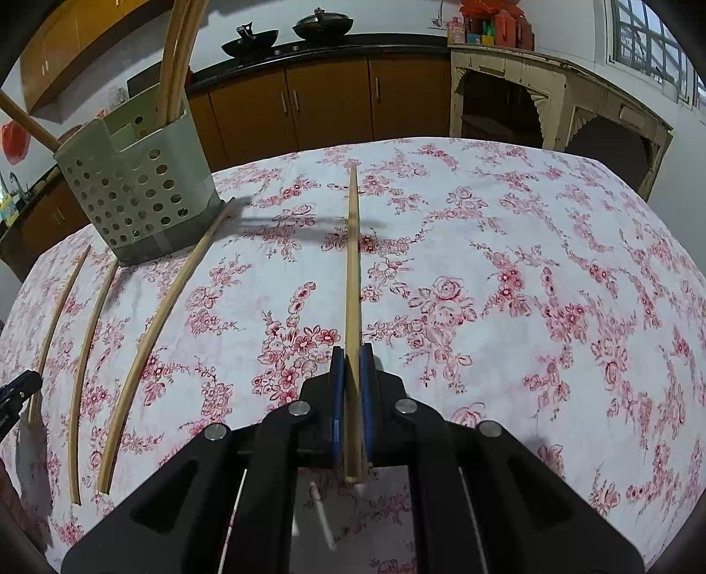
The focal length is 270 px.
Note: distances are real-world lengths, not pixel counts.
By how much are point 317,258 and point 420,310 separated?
76mm

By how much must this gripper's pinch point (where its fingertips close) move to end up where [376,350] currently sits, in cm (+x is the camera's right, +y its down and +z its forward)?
(1.1, -0.5, 0.3)

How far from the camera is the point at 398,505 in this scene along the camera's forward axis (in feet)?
0.274

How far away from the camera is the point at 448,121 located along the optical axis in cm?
116.8

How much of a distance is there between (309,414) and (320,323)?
0.073 meters

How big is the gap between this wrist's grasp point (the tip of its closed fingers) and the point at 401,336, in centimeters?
2.8

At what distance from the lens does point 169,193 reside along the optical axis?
0.558 ft

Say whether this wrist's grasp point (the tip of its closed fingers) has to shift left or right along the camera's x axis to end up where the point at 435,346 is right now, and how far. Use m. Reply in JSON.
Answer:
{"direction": "right", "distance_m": 0.041}

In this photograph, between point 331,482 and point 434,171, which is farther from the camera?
point 434,171

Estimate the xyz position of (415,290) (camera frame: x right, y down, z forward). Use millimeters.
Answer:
(36, 2, 155)

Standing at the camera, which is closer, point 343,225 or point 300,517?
point 300,517

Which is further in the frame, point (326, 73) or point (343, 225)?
point (326, 73)

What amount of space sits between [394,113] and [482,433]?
140.6 centimetres

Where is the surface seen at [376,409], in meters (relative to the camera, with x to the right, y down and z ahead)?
(0.007, 0.038, 0.078)

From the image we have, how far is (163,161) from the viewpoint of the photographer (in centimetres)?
15.0

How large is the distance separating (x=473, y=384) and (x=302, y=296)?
0.107m

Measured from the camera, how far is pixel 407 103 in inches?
43.13

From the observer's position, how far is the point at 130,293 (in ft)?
0.579

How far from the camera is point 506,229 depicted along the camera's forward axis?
7.32 inches

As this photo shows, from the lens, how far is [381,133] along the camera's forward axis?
47.81 inches

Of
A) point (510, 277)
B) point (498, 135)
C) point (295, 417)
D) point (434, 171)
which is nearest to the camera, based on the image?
point (295, 417)

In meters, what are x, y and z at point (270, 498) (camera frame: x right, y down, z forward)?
(-0.018, 0.046, 0.044)

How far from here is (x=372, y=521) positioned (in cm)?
8.0

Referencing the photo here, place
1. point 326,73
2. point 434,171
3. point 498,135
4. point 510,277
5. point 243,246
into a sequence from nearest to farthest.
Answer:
point 510,277 < point 243,246 < point 434,171 < point 498,135 < point 326,73

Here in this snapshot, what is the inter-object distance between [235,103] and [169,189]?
3.933 feet

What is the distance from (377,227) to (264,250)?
0.085 m

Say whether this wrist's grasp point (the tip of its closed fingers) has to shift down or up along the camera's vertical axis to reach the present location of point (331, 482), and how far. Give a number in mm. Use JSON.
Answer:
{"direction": "down", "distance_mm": 45}
